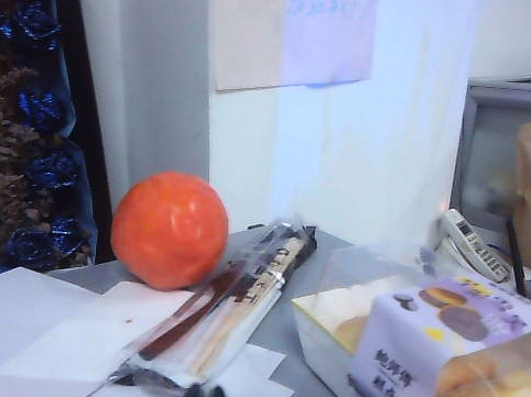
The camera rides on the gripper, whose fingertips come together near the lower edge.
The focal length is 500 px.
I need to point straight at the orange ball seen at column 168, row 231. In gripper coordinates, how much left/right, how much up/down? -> 0.046 meters left, 0.090 meters down.
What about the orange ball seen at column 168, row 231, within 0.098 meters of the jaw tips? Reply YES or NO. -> NO.
